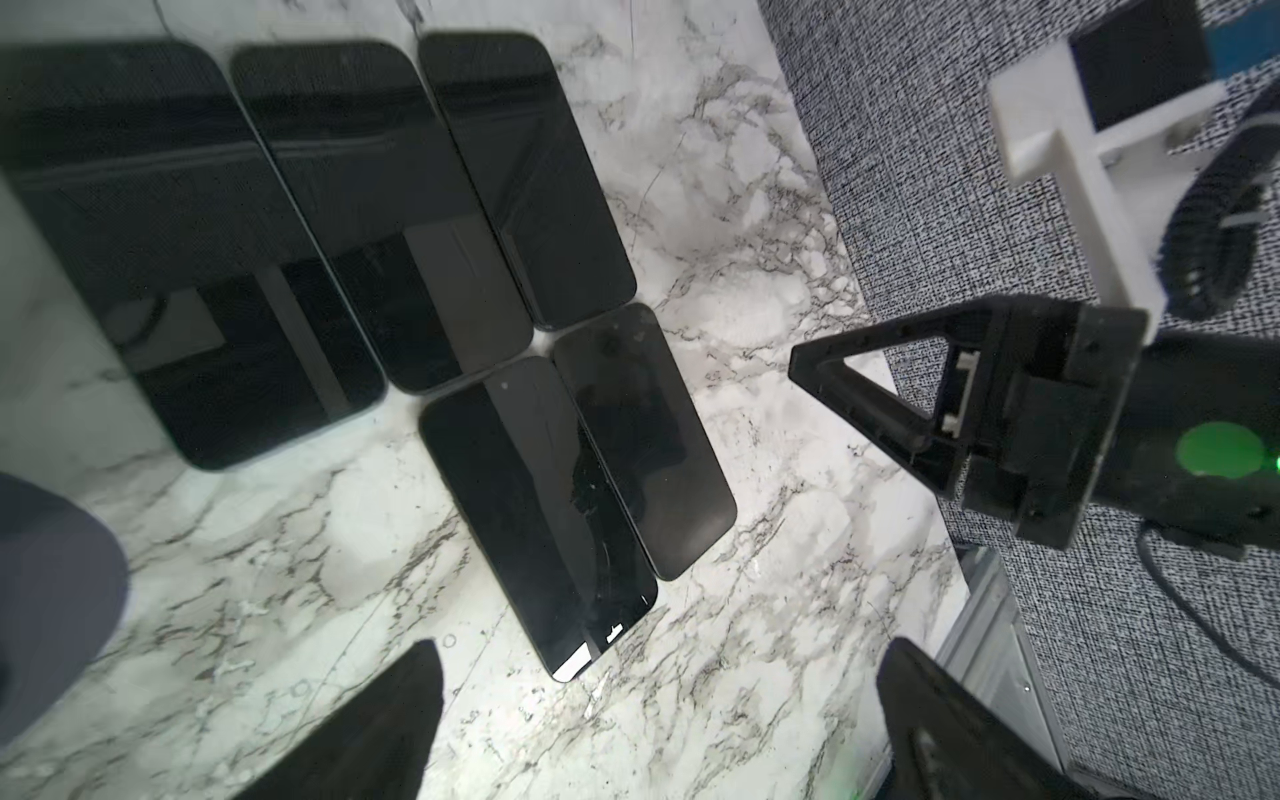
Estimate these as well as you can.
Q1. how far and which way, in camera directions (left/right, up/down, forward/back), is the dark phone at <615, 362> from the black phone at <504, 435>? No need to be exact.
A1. 5 cm right; 4 cm up; 4 cm forward

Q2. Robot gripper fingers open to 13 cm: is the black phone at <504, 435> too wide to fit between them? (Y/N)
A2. N

